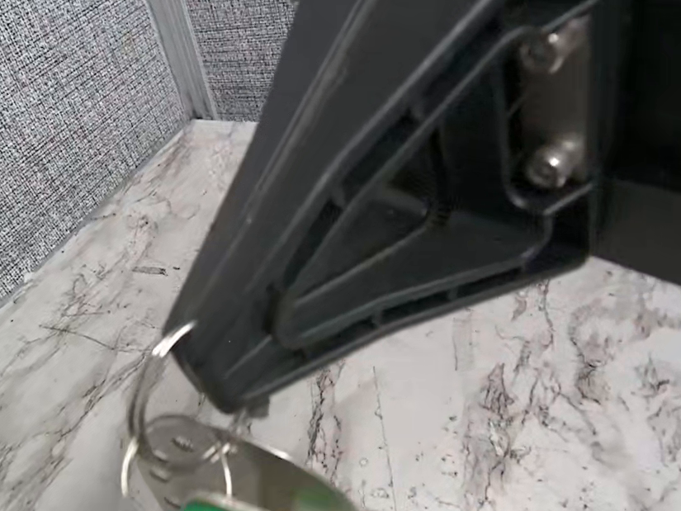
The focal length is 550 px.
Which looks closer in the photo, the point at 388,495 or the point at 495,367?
the point at 388,495

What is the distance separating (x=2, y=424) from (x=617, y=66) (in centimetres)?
49.3

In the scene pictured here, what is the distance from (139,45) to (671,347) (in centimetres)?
68.0

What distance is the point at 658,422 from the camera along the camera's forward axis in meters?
0.38

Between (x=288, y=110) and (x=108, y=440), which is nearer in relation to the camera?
(x=288, y=110)

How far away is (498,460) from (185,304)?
33.0cm

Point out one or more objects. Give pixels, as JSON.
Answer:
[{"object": "wire split ring", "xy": [148, 377]}]

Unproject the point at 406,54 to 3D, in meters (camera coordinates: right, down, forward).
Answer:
(0.008, -0.027, 0.082)

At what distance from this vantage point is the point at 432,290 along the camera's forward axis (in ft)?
0.34

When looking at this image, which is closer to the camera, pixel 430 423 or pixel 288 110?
pixel 288 110

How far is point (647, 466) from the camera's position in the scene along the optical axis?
35.9 centimetres

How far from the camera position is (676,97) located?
0.11m

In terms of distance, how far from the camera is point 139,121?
0.76m

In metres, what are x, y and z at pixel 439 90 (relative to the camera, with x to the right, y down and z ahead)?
(0.013, -0.022, 0.084)

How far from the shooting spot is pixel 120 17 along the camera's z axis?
0.70 meters

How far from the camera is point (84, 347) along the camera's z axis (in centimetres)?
48.1

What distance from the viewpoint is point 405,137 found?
0.09m

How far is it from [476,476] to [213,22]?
0.65 m
